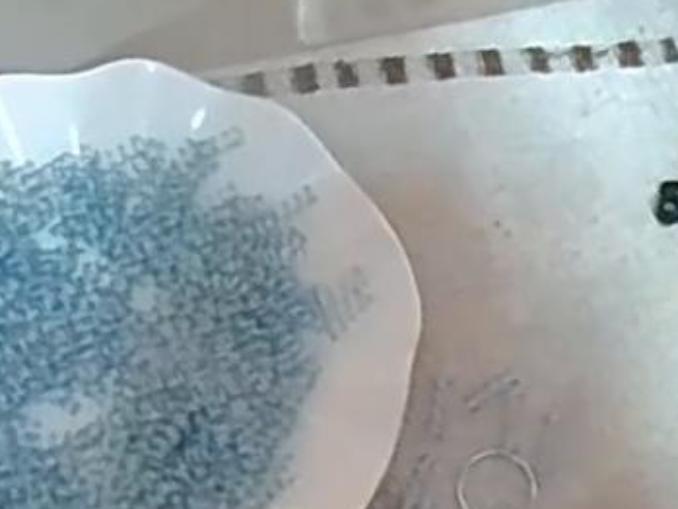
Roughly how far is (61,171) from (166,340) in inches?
2.57

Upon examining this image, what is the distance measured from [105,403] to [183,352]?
0.027 m

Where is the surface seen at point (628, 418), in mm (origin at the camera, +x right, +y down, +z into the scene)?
(93, 53, 376)

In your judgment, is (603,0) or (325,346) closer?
(325,346)

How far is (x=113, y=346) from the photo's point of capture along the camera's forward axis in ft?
1.255

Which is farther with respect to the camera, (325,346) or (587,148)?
(587,148)

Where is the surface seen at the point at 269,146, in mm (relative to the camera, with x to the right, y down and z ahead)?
(-22, -35, 391)

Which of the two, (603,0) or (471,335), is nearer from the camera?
(471,335)

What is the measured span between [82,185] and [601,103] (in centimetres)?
17.9

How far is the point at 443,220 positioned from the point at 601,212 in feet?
0.179

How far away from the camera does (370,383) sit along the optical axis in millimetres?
365

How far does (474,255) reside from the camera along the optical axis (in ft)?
1.306

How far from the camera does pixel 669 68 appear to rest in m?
0.420

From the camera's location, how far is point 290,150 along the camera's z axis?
1.278 ft

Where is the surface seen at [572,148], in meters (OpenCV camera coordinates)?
(0.082, -0.037, 0.411)

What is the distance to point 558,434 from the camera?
37.5cm

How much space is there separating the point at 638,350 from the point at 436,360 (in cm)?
6.7

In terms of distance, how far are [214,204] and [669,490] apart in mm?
171

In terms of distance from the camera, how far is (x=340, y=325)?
0.374 m

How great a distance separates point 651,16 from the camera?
0.428m

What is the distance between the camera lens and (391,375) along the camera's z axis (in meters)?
0.364
